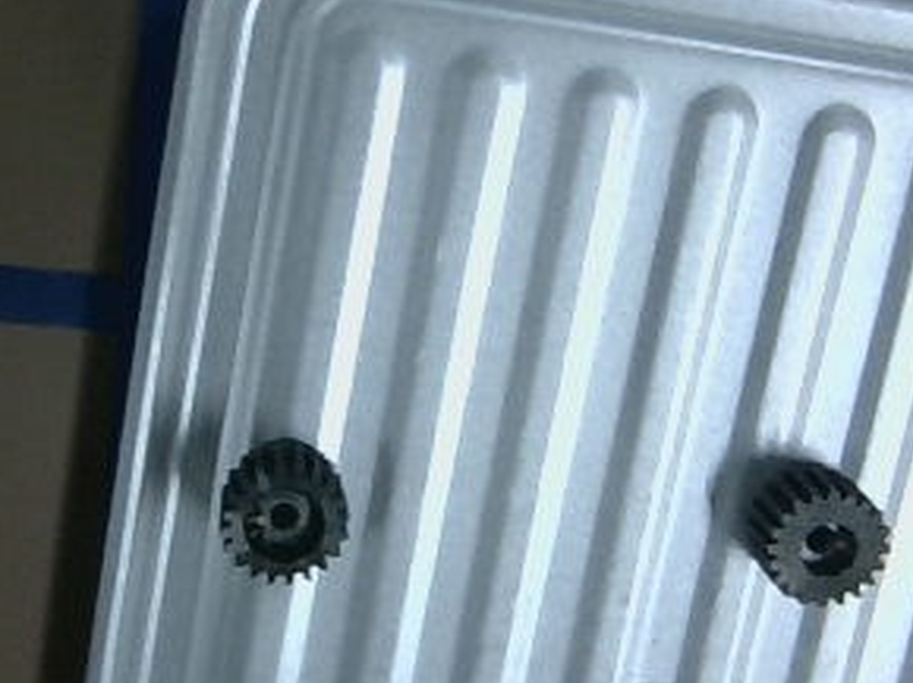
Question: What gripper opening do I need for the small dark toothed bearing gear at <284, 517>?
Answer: about 20mm

